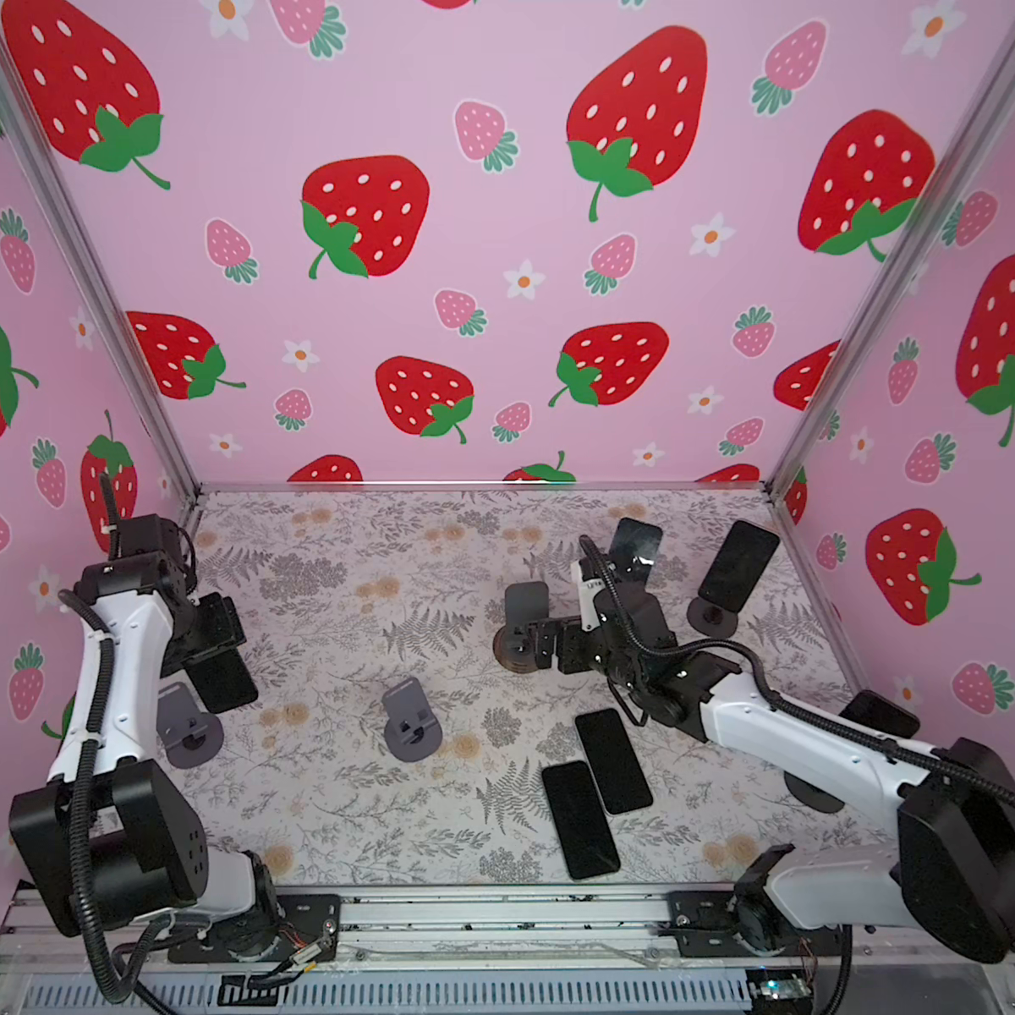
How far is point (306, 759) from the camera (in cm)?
89.0
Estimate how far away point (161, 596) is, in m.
0.565
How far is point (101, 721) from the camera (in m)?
0.451
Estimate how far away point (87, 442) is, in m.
0.947
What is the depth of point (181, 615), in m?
0.652
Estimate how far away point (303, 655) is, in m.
0.998
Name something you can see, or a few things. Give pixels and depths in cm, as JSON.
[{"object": "grey stand", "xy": [413, 733], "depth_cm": 85.9}]
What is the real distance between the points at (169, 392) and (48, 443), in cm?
28.9
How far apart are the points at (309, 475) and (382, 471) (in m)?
0.150
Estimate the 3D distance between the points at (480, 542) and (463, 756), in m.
0.405
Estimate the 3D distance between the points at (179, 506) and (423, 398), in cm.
55.5
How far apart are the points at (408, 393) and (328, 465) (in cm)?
24.1
